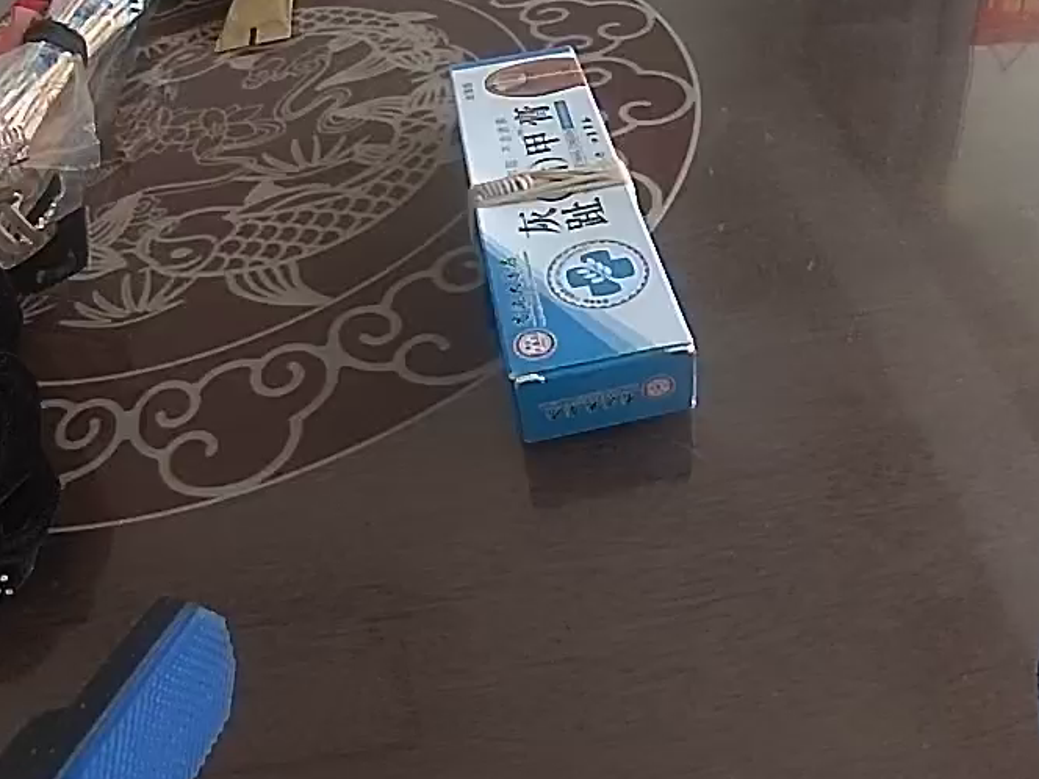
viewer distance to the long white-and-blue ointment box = 0.21 m
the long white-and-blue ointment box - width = 0.04 m
